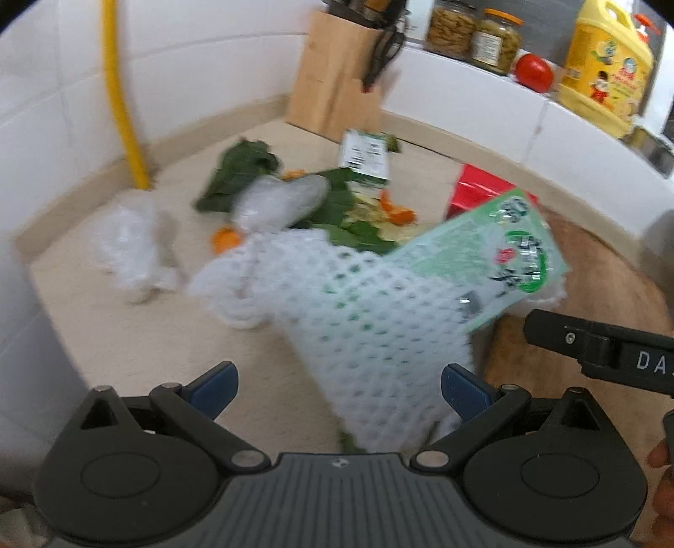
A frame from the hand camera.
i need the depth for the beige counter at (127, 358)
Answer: The beige counter at (127, 358) sits about 19.3 centimeters away.
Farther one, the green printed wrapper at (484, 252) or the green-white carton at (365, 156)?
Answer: The green-white carton.
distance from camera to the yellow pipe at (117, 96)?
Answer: Roughly 24.7 centimeters.
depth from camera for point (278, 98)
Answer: I'd estimate 50.1 centimeters.
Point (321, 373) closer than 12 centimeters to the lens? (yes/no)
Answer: no
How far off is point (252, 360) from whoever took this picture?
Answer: Somewhere near 20.9 centimeters.
